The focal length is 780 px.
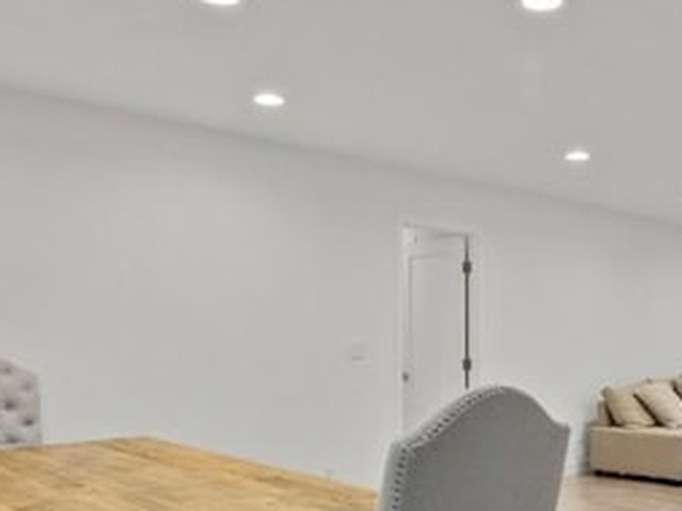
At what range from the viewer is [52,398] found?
4.14 m

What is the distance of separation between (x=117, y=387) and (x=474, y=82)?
241cm

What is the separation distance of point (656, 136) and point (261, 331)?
261cm

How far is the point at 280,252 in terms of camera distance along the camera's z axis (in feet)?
16.4

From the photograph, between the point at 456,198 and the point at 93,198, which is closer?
the point at 93,198

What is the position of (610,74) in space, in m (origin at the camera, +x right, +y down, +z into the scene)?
(1.21, -0.80, 3.40)

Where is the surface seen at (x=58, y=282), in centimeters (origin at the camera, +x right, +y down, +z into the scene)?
(-136, 15, 422)

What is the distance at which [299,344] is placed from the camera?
197 inches

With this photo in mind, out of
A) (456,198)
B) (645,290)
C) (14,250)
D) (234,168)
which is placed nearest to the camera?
(14,250)

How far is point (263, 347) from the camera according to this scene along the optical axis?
4868mm

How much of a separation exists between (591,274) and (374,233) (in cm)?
253

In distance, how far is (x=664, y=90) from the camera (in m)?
3.57

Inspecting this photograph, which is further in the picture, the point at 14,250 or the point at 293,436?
the point at 293,436

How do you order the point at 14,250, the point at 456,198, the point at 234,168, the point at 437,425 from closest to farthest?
1. the point at 437,425
2. the point at 14,250
3. the point at 234,168
4. the point at 456,198

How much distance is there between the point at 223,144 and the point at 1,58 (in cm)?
135

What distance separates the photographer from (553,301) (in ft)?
21.5

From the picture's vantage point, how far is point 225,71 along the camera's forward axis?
12.2 feet

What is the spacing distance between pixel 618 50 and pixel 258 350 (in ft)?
9.02

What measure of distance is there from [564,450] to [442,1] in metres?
1.86

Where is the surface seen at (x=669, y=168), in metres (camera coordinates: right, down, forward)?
(2.30, -0.61, 5.21)

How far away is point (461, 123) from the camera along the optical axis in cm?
436

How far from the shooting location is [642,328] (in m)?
7.40

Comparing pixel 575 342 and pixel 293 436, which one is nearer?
pixel 293 436
